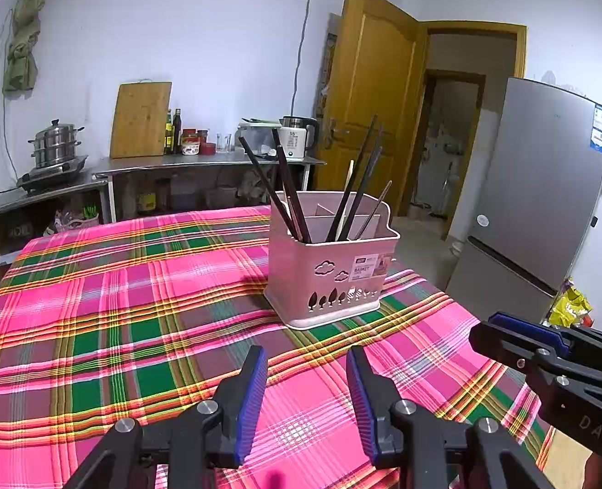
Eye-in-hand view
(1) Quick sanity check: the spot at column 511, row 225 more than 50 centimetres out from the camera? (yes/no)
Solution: yes
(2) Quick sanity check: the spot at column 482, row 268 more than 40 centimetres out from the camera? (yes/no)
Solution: yes
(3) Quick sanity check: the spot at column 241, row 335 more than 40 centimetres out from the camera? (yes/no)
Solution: no
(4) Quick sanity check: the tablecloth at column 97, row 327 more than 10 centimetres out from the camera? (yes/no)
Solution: yes
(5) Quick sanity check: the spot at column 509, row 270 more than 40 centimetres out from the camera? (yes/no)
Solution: yes
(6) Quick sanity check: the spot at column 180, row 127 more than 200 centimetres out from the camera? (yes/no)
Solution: no
